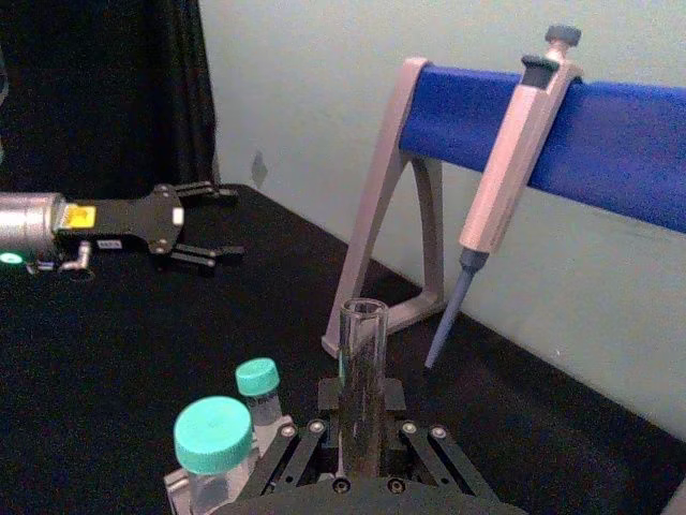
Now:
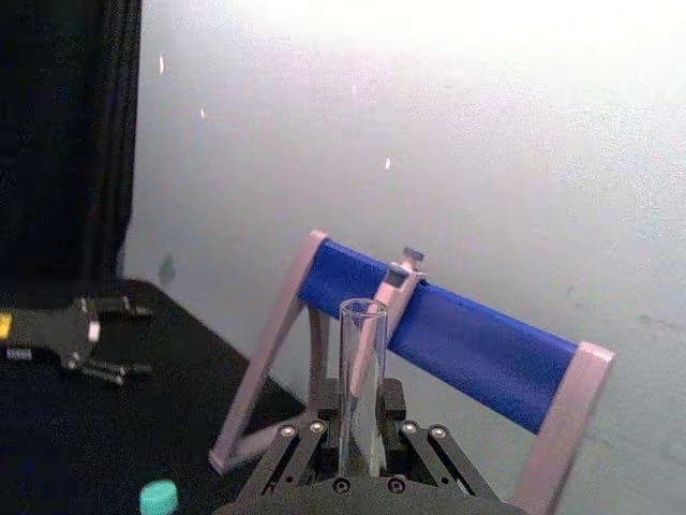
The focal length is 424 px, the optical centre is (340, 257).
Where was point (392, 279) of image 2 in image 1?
[533, 78]
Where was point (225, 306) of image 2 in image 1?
[320, 193]
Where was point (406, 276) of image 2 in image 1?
[555, 69]
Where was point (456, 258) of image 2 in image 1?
[617, 61]
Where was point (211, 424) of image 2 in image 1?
[319, 310]
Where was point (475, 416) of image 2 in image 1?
[648, 278]
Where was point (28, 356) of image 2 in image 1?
[118, 246]
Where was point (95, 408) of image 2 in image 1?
[203, 300]
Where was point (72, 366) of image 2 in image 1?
[160, 251]
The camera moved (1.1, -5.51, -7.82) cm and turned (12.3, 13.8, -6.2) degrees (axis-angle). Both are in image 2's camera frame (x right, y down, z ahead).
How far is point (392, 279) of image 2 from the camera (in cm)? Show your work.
Same point in image 1: (533, 78)
Lens distortion: small
With the camera's turn undone = (533, 78) rotated by (-12.3, -13.8, 6.2) degrees = (424, 201)
Shift in y = 201 − 279 = -78 px
Pixels from centre = 201 − 257 = -56 px
Depth = (focal length × move down − pixels from centre × move ahead) / shift = (424 × (-5.51) − (-56) × (-7.82)) / (-78) = (-2336.24 − 437.92) / (-78) = -2774.16 / (-78) = 35.6 cm
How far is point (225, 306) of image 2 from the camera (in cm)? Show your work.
Same point in image 1: (320, 193)
Lens distortion: small
With the camera's turn undone = (320, 193) rotated by (-12.3, -13.8, 6.2) degrees = (217, 277)
Shift in y = 277 − 306 = -29 px
Pixels from centre = 277 − 257 = 20 px
Depth = (focal length × move down − pixels from centre × move ahead) / shift = (424 × (-5.51) − 20 × (-7.82)) / (-29) = (-2336.24 − (-156.4)) / (-29) = -2179.84 / (-29) = 75.2 cm
